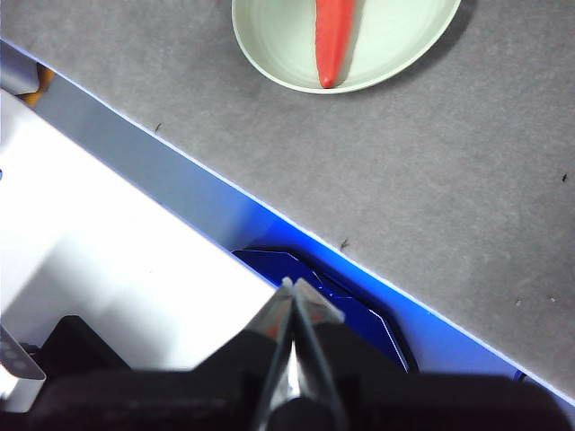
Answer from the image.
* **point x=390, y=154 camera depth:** 32.5 cm
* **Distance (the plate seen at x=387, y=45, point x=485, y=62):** 7.8 cm
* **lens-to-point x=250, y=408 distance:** 6.3 cm
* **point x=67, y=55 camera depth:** 44.9 cm
